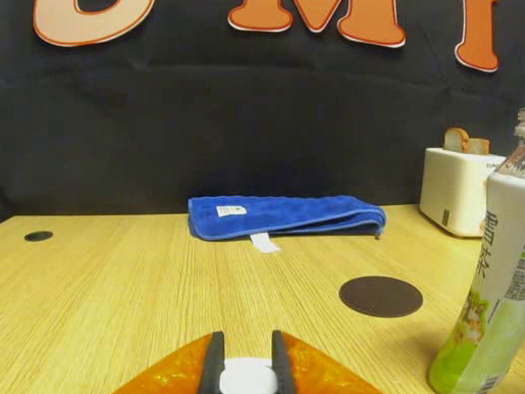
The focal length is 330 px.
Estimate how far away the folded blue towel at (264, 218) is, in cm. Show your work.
Actual span ~ 32.8 cm
Endpoints: (188, 218), (385, 218)
Span in pixels = 385 - 188 = 197 px
Depth = focal length * actual span / span in pixels = 330 * 32.8 / 197 = 54.9 cm
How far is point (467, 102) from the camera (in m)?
0.512
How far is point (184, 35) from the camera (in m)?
0.488
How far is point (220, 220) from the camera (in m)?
0.535
